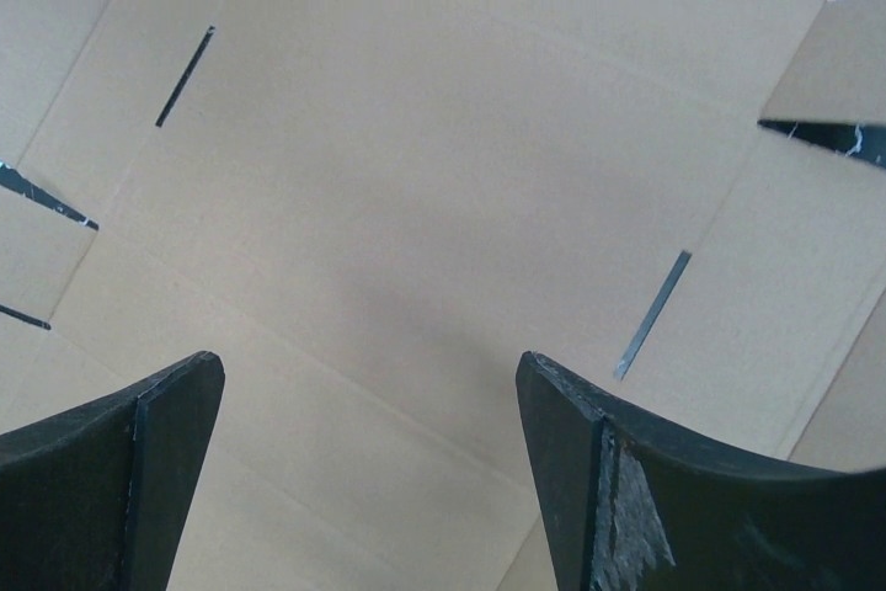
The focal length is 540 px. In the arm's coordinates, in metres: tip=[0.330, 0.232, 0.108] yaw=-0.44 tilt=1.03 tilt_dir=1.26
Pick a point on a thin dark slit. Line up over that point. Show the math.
Thin dark slit: pixel (684, 255)
Spot straight below the gripper: (418, 369)
Gap right in the picture ~ 0.114 m
Gap up in the picture ~ 0.045 m
Picture right, in the arm's axes = (cos(yaw), sin(yaw)) = (cos(-0.44), sin(-0.44)) = (0.905, -0.426)
Picture up, in the arm's axes = (-sin(yaw), cos(yaw)) = (0.426, 0.905)
Move = gap right * picture right + gap up * picture up = 0.114 * (0.905, -0.426) + 0.045 * (0.426, 0.905) = (0.122, -0.008) m
Goal = tip + move = (0.330, 0.232) + (0.122, -0.008) = (0.452, 0.224) m
Length of the move = sqrt(0.122**2 + (-0.008)**2) = 0.122 m
Already lined up (within 0.02 m)? 0.122 >= 0.02, so no
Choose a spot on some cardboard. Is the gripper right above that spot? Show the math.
Cardboard: pixel (416, 196)
Spot straight below the gripper: (418, 369)
Gap right in the picture ~ 0.001 m
Gap up in the picture ~ 0.079 m
Picture right, in the arm's axes = (cos(yaw), sin(yaw)) = (cos(-0.44), sin(-0.44)) = (0.905, -0.426)
Picture up, in the arm's axes = (-sin(yaw), cos(yaw)) = (0.426, 0.905)
Move = gap right * picture right + gap up * picture up = 0.001 * (0.905, -0.426) + 0.079 * (0.426, 0.905) = (0.035, 0.071) m
Goal = tip + move = (0.330, 0.232) + (0.035, 0.071) = (0.365, 0.303) m
Length of the move = sqrt(0.035**2 + 0.071**2) = 0.079 m
Lined up (within 0.02 m)? 0.079 >= 0.02, so no
